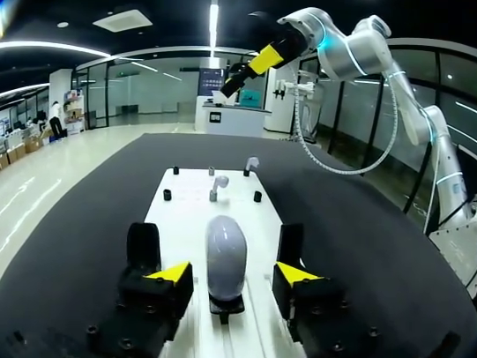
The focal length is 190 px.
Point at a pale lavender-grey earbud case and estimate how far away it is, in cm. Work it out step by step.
Location: (226, 256)
Opposite edges: (206, 257), (245, 257)
Apparent span = 245 - 206 = 39 px
Actual span ~ 2.0 cm
Depth = focal length * actual span / apparent span = 190 * 2.0 / 39 = 9.7 cm
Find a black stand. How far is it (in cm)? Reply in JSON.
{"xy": [227, 309], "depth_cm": 9.5}
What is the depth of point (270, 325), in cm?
10.6
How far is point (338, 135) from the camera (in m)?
3.066
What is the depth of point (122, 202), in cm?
22.7
